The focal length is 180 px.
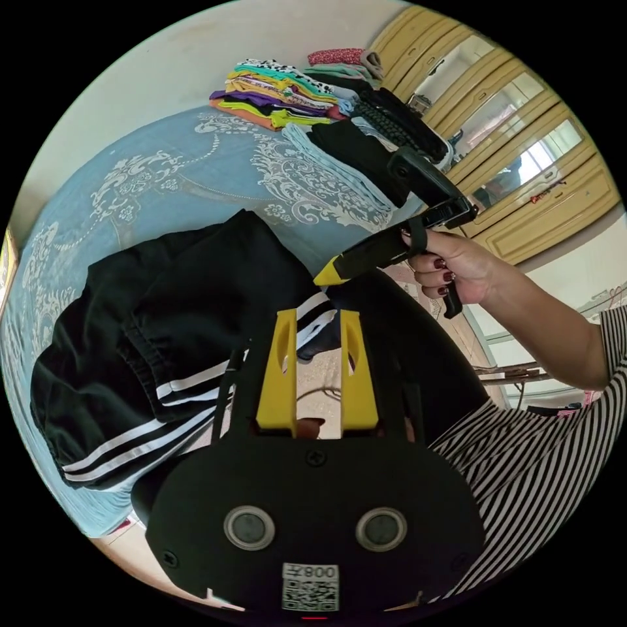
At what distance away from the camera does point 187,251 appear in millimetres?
277

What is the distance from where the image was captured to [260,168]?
0.426m

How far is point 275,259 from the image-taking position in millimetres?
335

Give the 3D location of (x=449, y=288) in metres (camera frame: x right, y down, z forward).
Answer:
(0.147, -0.034, 0.168)

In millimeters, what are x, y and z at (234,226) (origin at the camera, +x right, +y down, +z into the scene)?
(-163, -187, 322)

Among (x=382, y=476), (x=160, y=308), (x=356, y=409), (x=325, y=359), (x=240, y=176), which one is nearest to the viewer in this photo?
(x=382, y=476)

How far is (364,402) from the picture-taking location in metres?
0.069

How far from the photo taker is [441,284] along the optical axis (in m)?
0.161

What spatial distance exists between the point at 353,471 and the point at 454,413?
0.319 meters

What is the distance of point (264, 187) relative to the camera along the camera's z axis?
1.352ft

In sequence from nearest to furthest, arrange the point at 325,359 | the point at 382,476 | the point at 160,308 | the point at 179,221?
the point at 382,476
the point at 160,308
the point at 179,221
the point at 325,359

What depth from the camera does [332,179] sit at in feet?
1.659

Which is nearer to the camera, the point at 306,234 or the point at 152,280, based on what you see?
the point at 152,280

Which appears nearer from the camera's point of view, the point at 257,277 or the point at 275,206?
the point at 257,277

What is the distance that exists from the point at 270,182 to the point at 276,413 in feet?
1.842

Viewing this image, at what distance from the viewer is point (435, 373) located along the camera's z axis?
276mm

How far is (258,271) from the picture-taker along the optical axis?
12.64 inches

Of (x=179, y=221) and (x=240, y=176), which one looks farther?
(x=240, y=176)

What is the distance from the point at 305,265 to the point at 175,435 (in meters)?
0.405

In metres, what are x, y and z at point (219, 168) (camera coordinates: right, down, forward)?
(-0.281, -0.438, 0.382)

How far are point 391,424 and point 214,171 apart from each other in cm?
64.4

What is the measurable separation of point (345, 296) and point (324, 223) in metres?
0.211

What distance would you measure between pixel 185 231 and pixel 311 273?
0.283m
